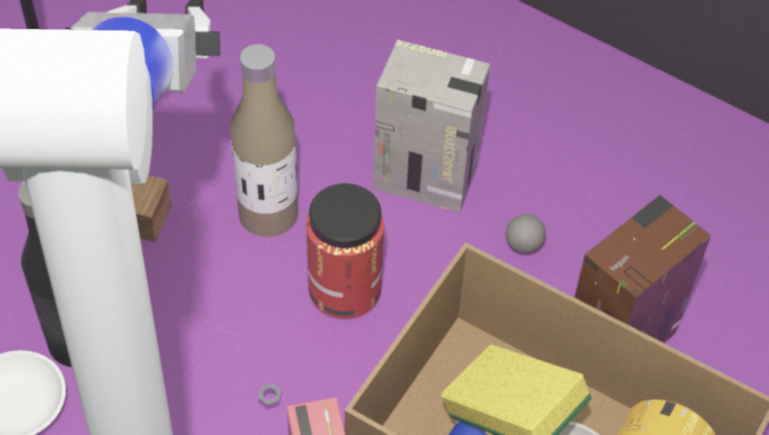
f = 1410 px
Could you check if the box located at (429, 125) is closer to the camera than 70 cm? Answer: No.
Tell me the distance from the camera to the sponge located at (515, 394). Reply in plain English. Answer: That's 119 cm.
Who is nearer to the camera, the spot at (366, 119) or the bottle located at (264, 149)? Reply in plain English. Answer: That's the bottle located at (264, 149).
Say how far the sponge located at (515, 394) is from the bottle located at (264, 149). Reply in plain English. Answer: It comes to 32 cm.
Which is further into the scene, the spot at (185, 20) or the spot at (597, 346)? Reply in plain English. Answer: That's the spot at (597, 346).
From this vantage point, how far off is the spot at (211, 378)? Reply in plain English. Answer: Maybe 131 cm.
